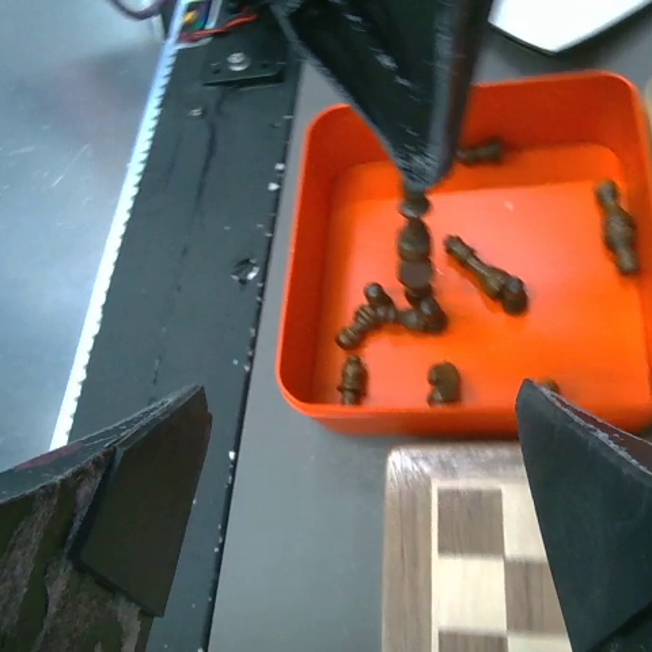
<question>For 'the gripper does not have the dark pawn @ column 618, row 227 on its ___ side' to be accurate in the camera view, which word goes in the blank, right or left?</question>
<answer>left</answer>
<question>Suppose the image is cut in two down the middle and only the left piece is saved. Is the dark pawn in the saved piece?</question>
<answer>no</answer>
